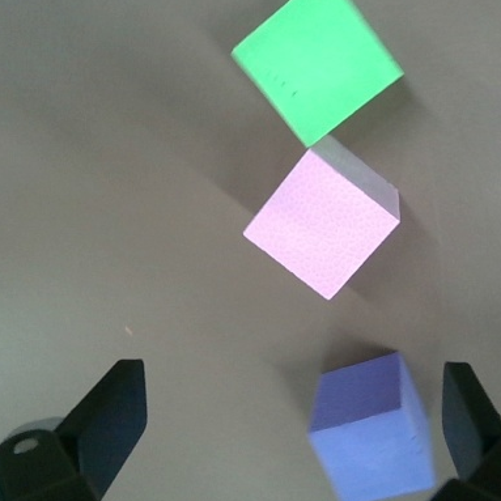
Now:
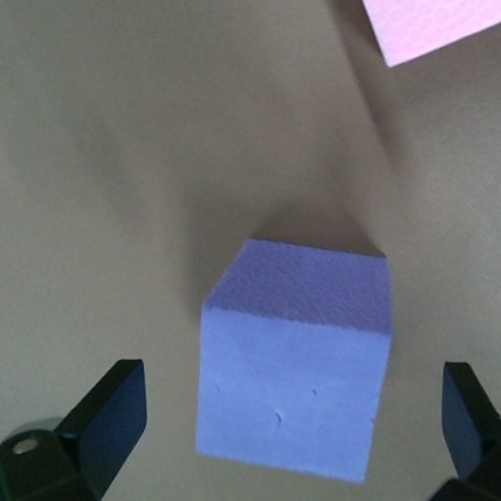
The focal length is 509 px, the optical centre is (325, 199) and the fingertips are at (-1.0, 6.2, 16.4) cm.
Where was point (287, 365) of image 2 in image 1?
[362, 444]
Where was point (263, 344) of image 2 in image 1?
[346, 439]
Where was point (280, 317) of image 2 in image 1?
[347, 422]
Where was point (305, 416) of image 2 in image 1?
[386, 465]
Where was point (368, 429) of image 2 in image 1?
[419, 458]
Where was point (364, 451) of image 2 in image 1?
[424, 470]
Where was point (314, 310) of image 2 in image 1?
[361, 410]
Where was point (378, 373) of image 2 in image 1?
[407, 427]
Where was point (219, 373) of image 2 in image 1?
[334, 461]
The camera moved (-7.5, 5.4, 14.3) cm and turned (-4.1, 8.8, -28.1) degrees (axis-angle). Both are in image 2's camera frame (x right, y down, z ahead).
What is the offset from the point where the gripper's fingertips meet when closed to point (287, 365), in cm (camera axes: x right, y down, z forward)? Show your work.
In image 1: (362, 444)
Lens distortion: small
Corrected for the turn = (362, 444) rotated by (4.1, -8.8, 28.1) degrees = (177, 376)
Parallax in x = 177 − 287 = -110 px
Pixels from centre = 177 − 325 = -148 px
Depth = (focal length × move right − pixels from centre × move ahead) / parallax = (509 × (-7.5) − (-148) × 14.3) / (-110) = (-3817.5 − (-2116.4)) / (-110) = -1701.1 / (-110) = 15.5 cm
Right of the camera = (x − centre x) × depth / focal length = (287 − 325) × 15.5 / 509 = -1.2 cm
Down from the camera = (y − centre y) × depth / focal length = (365 − 199) × 15.5 / 509 = 5.1 cm
Offset = (right, down, depth) − fingertips = (-1.2, 5.1, 15.5) − (-1.0, 6.2, 16.4) = (-0.2, -1.1, -0.9) cm
Would the fingertips close on that exact spot? maybe
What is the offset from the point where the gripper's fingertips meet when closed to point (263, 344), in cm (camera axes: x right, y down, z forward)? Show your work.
In image 1: (346, 439)
Lens distortion: small
Corrected for the turn = (346, 439) rotated by (4.1, -8.8, 28.1) degrees = (165, 365)
Parallax in x = 165 − 263 = -98 px
Pixels from centre = 165 − 325 = -160 px
Depth = (focal length × move right − pixels from centre × move ahead) / parallax = (509 × (-7.5) − (-160) × 14.3) / (-98) = (-3817.5 − (-2288)) / (-98) = -1529.5 / (-98) = 15.6 cm
Right of the camera = (x − centre x) × depth / focal length = (263 − 325) × 15.6 / 509 = -1.9 cm
Down from the camera = (y − centre y) × depth / focal length = (344 − 199) × 15.6 / 509 = 4.4 cm
Offset = (right, down, depth) − fingertips = (-1.9, 4.4, 15.6) − (-1.0, 6.2, 16.4) = (-0.9, -1.8, -0.8) cm
Would the fingertips close on that exact spot? no
